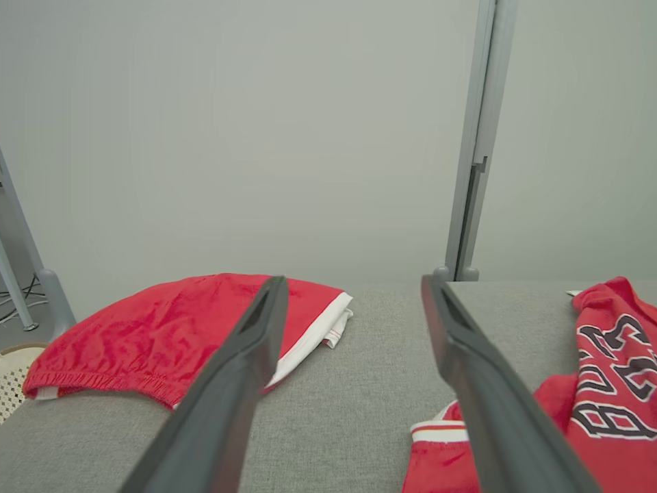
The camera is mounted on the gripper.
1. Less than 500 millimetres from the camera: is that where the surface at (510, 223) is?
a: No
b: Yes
a: No
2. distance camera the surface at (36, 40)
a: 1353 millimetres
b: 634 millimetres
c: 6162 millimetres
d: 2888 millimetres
b: 634 millimetres
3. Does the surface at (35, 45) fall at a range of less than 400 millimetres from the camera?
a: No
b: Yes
a: No
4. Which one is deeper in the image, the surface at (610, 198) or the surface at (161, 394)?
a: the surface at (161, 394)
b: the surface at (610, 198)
b: the surface at (610, 198)
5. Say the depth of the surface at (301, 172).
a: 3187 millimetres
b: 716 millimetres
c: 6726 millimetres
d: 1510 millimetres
b: 716 millimetres
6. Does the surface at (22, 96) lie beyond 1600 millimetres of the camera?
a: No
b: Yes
a: No
